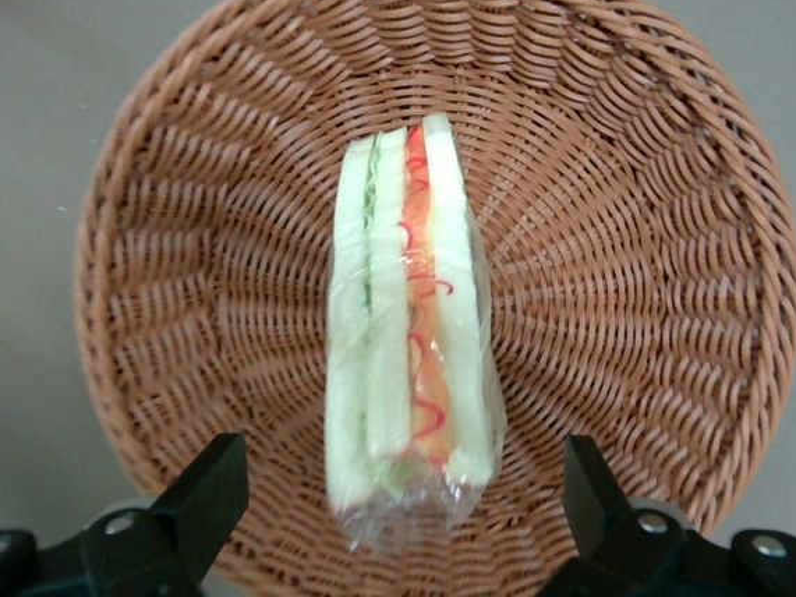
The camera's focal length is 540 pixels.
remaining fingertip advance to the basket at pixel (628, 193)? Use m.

0.096 m

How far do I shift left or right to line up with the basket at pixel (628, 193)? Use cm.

9.4 cm to the right

